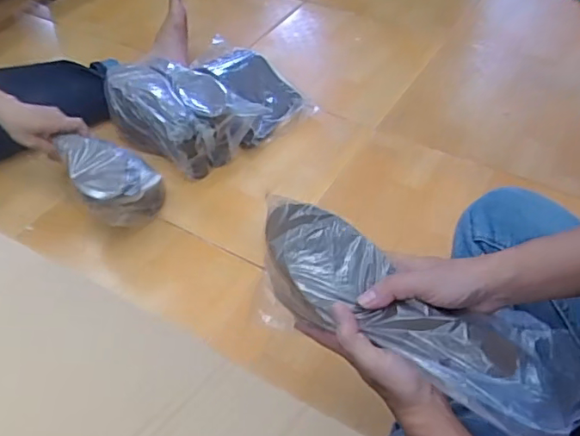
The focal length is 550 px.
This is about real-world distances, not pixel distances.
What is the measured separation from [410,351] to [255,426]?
16.1 centimetres

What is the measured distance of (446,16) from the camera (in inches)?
56.70

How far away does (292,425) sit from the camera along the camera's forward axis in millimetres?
367

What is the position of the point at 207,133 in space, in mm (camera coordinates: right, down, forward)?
(-141, -144, 949)

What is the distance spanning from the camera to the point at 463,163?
3.334ft

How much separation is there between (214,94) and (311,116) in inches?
8.64

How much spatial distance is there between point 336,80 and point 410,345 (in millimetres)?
869

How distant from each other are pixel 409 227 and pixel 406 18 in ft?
2.403

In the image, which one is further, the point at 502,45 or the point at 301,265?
the point at 502,45

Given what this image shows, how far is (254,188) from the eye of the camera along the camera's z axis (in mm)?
1012

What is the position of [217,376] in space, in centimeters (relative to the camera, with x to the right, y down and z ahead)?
(-5.1, 11.2, 39.0)

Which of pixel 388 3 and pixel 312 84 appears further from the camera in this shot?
pixel 388 3

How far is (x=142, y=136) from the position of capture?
1.039 meters

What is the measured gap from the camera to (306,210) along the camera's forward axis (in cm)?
50.4

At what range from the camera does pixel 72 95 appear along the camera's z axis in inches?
44.11

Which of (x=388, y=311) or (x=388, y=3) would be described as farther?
(x=388, y=3)

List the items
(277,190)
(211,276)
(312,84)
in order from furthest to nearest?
(312,84), (277,190), (211,276)

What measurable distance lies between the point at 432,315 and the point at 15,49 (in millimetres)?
1351

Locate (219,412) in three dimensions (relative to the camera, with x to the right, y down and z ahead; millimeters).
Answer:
(-47, 129, 366)

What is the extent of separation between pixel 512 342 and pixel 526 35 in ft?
3.618

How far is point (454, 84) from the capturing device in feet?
4.010

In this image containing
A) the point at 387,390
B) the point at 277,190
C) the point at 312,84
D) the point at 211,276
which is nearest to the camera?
the point at 387,390

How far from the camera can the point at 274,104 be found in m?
1.094
